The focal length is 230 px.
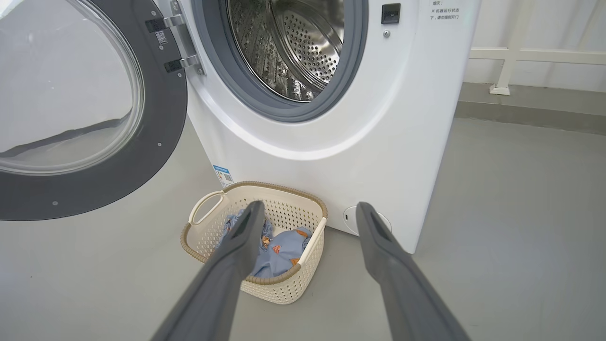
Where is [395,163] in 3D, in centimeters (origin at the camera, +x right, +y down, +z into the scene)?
(15.0, -0.8, 37.7)

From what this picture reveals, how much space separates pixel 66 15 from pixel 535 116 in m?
1.321

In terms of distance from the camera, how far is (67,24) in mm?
341

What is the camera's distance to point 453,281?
451 mm

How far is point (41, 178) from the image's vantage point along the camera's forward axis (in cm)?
38.4

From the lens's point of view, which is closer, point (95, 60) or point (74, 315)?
point (95, 60)

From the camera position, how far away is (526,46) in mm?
818

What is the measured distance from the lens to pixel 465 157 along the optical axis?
0.754 m

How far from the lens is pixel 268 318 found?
1.487 ft

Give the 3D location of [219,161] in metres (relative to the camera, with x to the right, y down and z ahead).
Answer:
(-0.232, -0.019, 0.670)

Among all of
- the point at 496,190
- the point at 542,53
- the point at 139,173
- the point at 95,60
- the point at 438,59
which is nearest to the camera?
the point at 438,59

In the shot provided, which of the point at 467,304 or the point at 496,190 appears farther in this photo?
the point at 496,190

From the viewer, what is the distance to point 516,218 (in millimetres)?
542

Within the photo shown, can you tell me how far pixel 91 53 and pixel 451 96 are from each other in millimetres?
544

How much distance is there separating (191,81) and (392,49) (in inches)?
16.52

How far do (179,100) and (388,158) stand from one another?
1.385ft

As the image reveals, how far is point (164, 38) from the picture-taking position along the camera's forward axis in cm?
42.7
